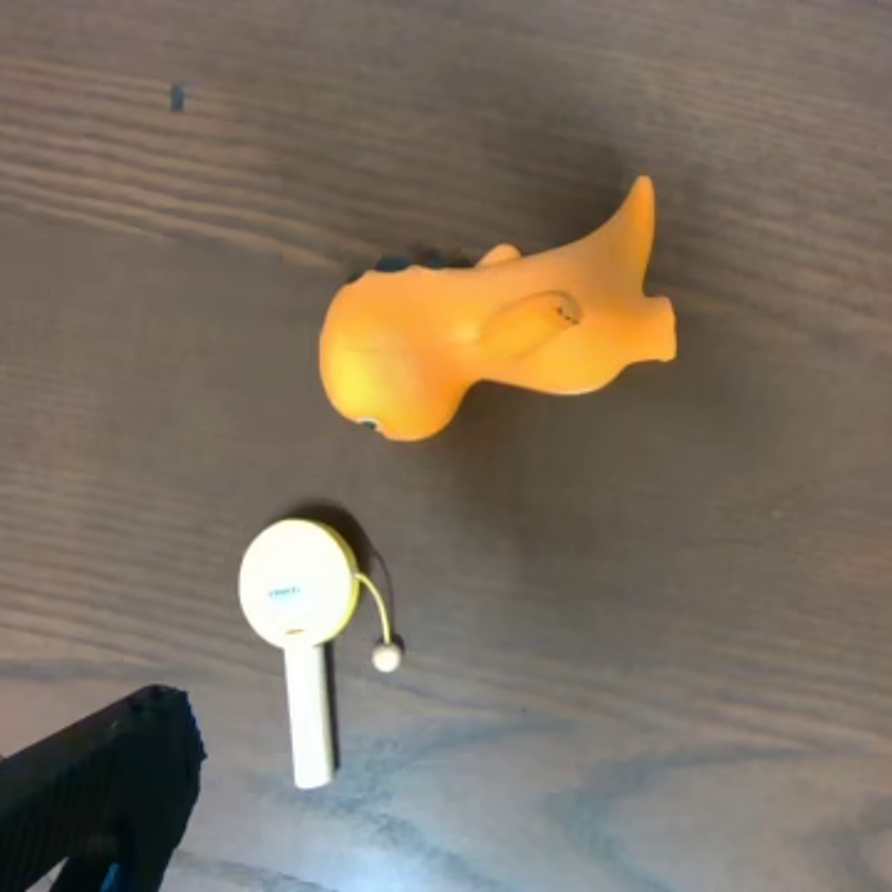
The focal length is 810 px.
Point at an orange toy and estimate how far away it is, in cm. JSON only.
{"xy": [541, 320], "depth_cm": 28.6}
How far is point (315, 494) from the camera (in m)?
0.34
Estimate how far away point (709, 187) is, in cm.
39.1
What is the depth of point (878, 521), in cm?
36.3
